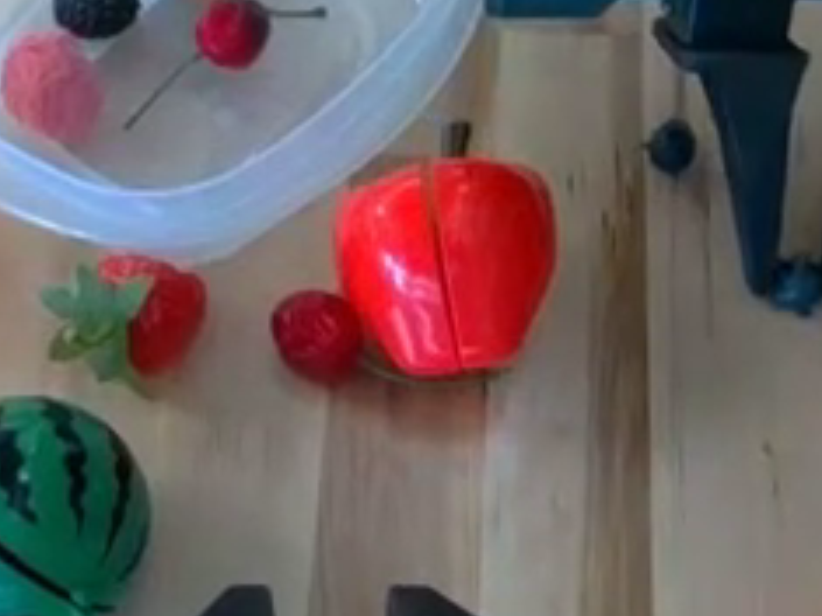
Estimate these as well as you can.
Q: Suppose the striped green ball at (x=22, y=502) exactly fills one box and the small red berry at (x=313, y=327) exactly fills another. Which box holds the small red berry at (x=313, y=327), the smaller box or the bigger box?
A: the smaller box
Q: Which way would a fan aimed from the small red berry at (x=313, y=327) at the strawberry at (x=134, y=302) push the air, right or left as seen by the camera?
A: left
Q: If you spun the picture half a turn, which of the striped green ball at (x=22, y=502) or the strawberry at (x=134, y=302) would sit higher in the frame?
A: the striped green ball
Q: If the small red berry at (x=313, y=327) is dragged toward the striped green ball at (x=22, y=502), which side of the small red berry at (x=313, y=327) trails, left or right?
A: right
Q: Where should a text box go to avoid covering the strawberry at (x=134, y=302), right or left?
A: right
Q: Once the picture is rotated 180 degrees, which would have the larger top-origin y pixel value, the striped green ball at (x=22, y=502) or the strawberry at (x=134, y=302)?
A: the strawberry
